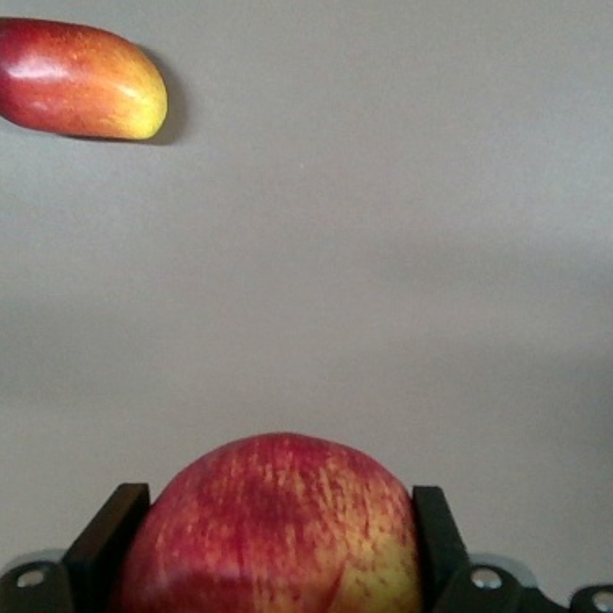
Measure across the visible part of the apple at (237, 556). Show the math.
Physical span ≈ 5.8 cm
Edges: (127, 556), (417, 556)
Apparent span = 417 − 127 = 290 px
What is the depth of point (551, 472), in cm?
45.0
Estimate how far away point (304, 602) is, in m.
0.111
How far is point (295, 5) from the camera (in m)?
0.400
